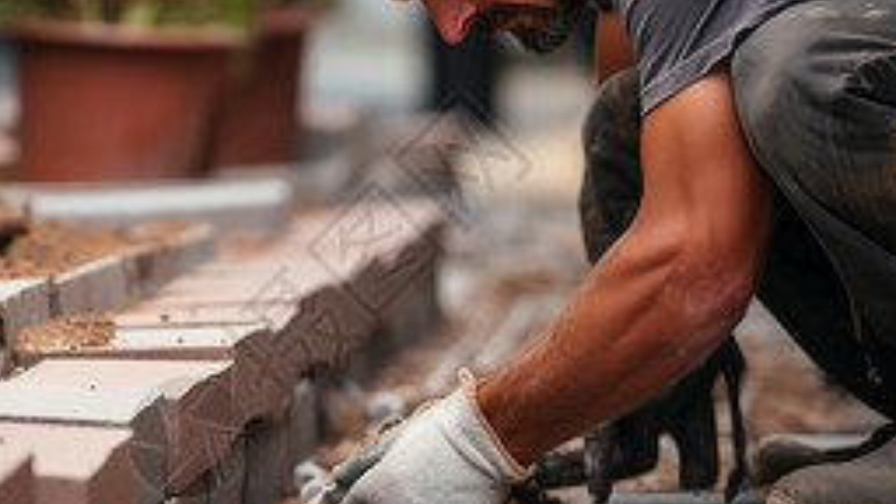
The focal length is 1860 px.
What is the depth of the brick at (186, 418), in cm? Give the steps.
Edges: (16, 377), (233, 379)
True size ≈ 33.5 cm
Size in pixels = √((233 − 16)² + (379 − 377)²) = 217 px
Depth = focal length × true size / size in pixels = 1860 × 33.5 / 217 = 287.1 cm
